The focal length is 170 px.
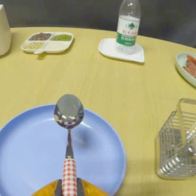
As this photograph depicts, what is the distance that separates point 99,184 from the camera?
219mm

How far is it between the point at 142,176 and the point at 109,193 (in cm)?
7.2

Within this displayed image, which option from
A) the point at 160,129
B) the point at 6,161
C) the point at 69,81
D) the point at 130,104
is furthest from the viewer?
the point at 69,81

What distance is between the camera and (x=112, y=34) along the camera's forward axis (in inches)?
26.16

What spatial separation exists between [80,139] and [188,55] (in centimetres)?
45.9

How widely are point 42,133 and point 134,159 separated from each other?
0.530ft

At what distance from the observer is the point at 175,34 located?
70.9cm

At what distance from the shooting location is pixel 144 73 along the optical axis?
457mm

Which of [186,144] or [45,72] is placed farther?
[45,72]

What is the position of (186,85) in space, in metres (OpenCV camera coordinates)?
(0.246, -0.045, 0.440)

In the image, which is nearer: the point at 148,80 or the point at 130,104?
the point at 130,104

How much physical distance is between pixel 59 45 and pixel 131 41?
22.4 centimetres

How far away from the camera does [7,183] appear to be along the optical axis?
0.197 meters

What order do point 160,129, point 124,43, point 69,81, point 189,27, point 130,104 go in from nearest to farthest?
1. point 160,129
2. point 130,104
3. point 69,81
4. point 124,43
5. point 189,27

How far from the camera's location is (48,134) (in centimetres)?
28.1

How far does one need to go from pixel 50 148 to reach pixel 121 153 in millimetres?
113

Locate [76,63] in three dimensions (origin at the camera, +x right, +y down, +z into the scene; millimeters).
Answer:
(-56, -110, 470)

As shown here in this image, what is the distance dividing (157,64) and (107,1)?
40.8 cm

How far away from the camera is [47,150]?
0.258 metres

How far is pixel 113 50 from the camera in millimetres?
537

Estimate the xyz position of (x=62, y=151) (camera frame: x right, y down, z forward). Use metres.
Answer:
(-0.054, 0.097, 0.260)

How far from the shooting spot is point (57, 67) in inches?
17.69

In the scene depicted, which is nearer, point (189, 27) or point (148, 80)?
point (148, 80)
